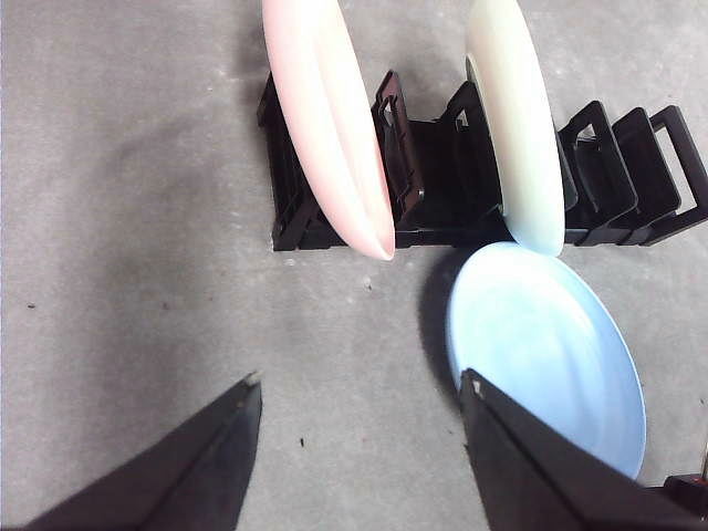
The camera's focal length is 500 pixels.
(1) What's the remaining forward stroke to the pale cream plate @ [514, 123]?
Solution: 19.8 centimetres
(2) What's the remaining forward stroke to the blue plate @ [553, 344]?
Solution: 27.3 centimetres
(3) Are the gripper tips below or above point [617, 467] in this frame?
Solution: Above
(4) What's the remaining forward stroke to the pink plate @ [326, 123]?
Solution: 14.1 centimetres
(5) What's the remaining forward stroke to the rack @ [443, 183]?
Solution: 31.7 centimetres
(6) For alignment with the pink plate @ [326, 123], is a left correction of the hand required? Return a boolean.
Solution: True
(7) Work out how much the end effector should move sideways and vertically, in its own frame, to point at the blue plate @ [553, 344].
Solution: Right: 16.1 centimetres / down: 14.2 centimetres
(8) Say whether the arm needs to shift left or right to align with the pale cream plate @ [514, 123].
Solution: Right
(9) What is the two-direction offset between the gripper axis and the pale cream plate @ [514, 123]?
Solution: Right: 8.7 centimetres / up: 4.6 centimetres
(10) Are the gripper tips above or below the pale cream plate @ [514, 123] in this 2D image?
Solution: Below
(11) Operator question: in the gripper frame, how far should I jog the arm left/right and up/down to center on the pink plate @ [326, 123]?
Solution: Left: 1.8 centimetres / up: 5.1 centimetres
